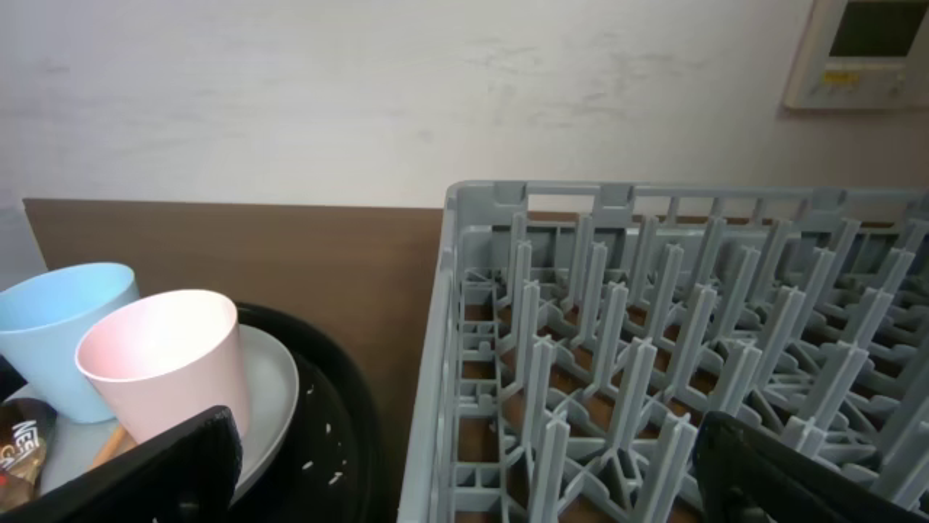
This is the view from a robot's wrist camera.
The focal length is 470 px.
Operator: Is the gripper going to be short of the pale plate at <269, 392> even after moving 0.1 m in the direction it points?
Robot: Yes
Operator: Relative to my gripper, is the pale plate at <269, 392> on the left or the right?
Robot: Pretty sure it's left.
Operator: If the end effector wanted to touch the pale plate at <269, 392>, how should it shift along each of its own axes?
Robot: The gripper should go 0.133 m to the left, 0.146 m down and 0.183 m forward.
